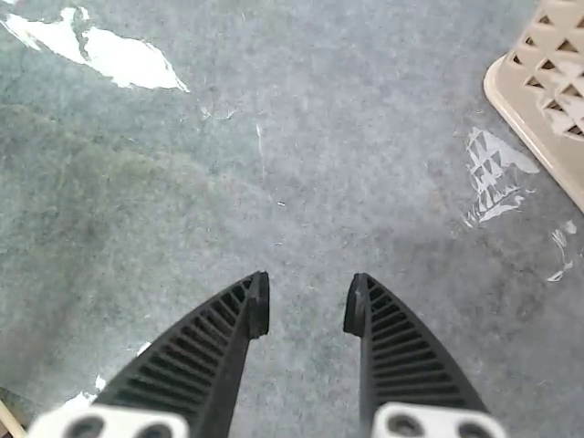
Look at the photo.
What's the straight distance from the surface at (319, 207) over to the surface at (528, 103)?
0.124 metres.

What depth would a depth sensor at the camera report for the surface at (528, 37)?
0.195 metres.

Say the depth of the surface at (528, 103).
0.218 metres.

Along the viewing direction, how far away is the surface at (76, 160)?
0.262 metres.

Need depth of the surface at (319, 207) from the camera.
0.241 metres.

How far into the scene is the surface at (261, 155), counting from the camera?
0.251 metres.

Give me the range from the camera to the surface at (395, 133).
0.246 metres.

